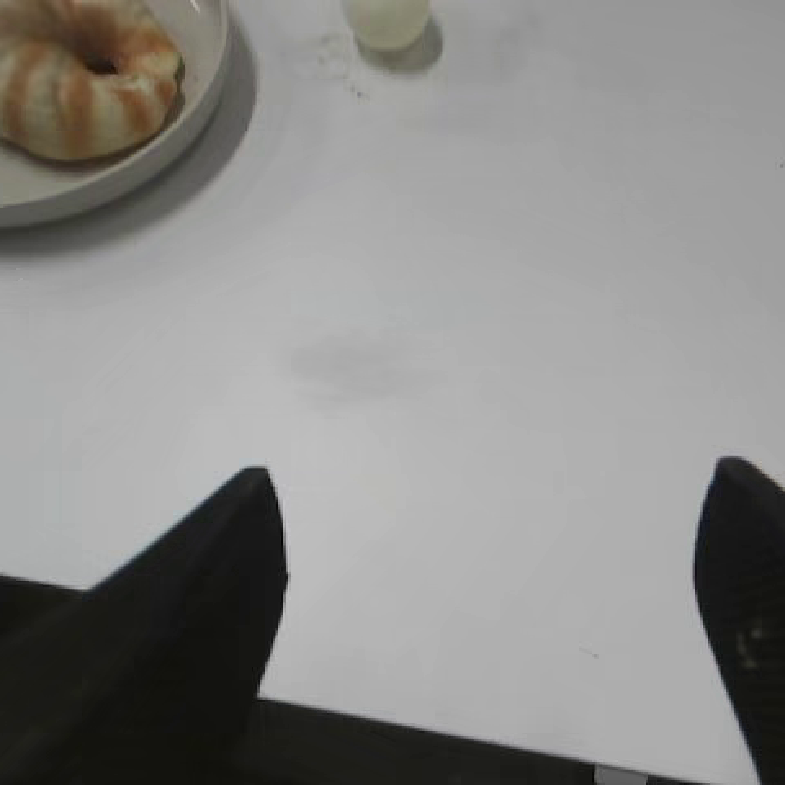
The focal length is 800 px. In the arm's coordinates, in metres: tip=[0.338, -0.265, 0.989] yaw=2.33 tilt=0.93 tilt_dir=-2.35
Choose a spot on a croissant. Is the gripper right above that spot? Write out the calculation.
Croissant: pixel (72, 85)
Where the gripper would land: (511, 695)
Offset right in the picture ≈ -0.194 m
Offset up in the picture ≈ 0.256 m
Picture right, in the arm's axes = (cos(yaw), sin(yaw)) = (cos(2.33), sin(2.33)) = (-0.688, 0.725)
Picture up, in the arm's axes = (-sin(yaw), cos(yaw)) = (-0.725, -0.688)
Move = offset right · picture right + offset up · picture up = -0.194 · (-0.688, 0.725) + 0.256 · (-0.725, -0.688) = (-0.052, -0.317) m
New position = tip + move = (0.338, -0.265) + (-0.052, -0.317) = (0.286, -0.582) m
Distance to move = √((-0.052)² + (-0.317)²) = 0.321 m
Lined up (within 0.02 m)? 0.321 ≥ 0.02, so no
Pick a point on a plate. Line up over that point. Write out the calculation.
Plate: pixel (206, 92)
Where the gripper would land: (511, 695)
Offset right in the picture ≈ -0.141 m
Offset up in the picture ≈ 0.269 m
Picture right, in the arm's axes = (cos(yaw), sin(yaw)) = (cos(2.33), sin(2.33)) = (-0.688, 0.725)
Picture up, in the arm's axes = (-sin(yaw), cos(yaw)) = (-0.725, -0.688)
Move = offset right · picture right + offset up · picture up = -0.141 · (-0.688, 0.725) + 0.269 · (-0.725, -0.688) = (-0.098, -0.287) m
New position = tip + move = (0.338, -0.265) + (-0.098, -0.287) = (0.240, -0.552) m
Distance to move = √((-0.098)² + (-0.287)²) = 0.303 m
Lined up before moving (within 0.02 m)? 0.303 ≥ 0.02, so no
